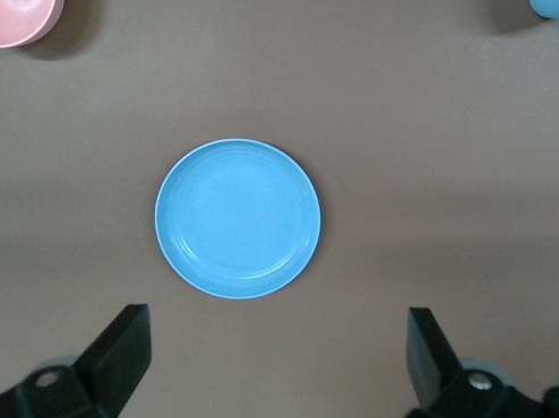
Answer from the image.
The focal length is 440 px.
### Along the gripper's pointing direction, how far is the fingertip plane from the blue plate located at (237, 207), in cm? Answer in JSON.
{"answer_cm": 37.7}

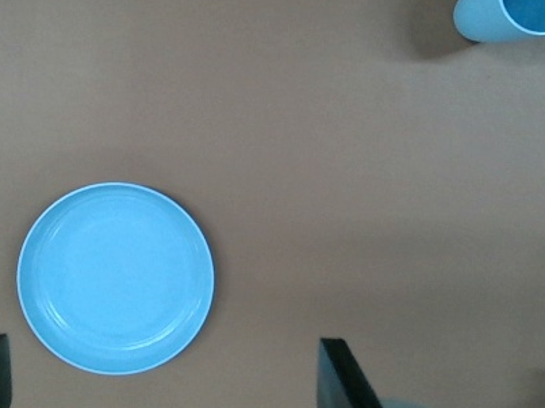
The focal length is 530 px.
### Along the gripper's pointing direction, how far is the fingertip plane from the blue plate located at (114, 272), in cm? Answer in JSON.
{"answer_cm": 37.3}

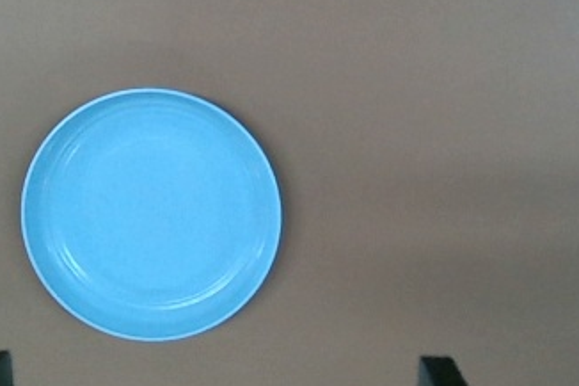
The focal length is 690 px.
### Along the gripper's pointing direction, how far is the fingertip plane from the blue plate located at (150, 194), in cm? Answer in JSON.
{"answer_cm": 37.6}

